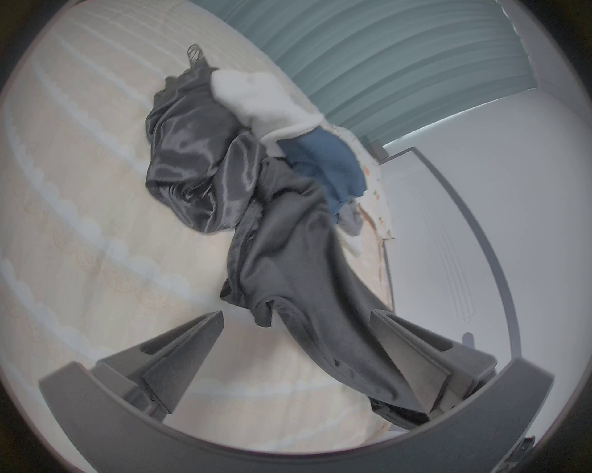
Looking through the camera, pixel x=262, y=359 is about 0.137 m away.
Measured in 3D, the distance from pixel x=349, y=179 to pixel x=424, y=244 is 0.533 m.
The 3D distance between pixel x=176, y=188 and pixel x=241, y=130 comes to 0.108 m.
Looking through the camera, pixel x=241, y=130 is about 0.170 m away.
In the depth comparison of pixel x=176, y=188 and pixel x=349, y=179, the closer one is pixel x=176, y=188.
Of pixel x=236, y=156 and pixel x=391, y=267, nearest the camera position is pixel x=236, y=156.
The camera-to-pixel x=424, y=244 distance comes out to 0.552 m.
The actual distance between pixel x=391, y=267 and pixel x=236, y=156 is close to 0.686 m.
